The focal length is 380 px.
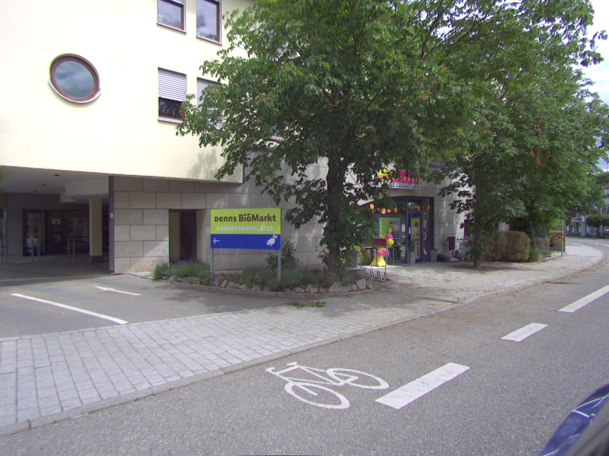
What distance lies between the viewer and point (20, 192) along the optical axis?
17793 mm

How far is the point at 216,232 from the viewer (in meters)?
9.91

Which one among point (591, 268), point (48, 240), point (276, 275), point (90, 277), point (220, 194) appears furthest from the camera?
point (48, 240)

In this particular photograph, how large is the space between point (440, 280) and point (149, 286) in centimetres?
848

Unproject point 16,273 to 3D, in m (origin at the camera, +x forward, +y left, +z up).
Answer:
(12.29, 9.81, -1.50)

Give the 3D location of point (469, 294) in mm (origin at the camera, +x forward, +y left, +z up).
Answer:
(9155, -3859, -1502)

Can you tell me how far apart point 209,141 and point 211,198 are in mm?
2863

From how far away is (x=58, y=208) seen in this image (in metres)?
18.9

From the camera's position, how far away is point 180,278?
10178 millimetres

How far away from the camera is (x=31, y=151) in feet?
29.1

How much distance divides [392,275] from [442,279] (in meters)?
1.49

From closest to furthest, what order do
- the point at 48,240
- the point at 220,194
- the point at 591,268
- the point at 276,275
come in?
the point at 276,275 < the point at 220,194 < the point at 591,268 < the point at 48,240

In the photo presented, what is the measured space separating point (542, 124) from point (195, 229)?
13.6 m

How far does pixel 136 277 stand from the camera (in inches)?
426

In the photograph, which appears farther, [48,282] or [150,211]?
[150,211]

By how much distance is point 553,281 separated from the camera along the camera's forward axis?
40.6 ft

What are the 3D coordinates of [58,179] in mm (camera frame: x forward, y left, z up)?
(12408, 8412, 1615)

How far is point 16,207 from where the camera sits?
17706mm

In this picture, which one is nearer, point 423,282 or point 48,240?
point 423,282

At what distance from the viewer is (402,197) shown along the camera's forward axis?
1968 cm

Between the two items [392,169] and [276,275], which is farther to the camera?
[392,169]

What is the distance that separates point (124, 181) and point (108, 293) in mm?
4513

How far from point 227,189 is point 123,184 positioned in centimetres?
329
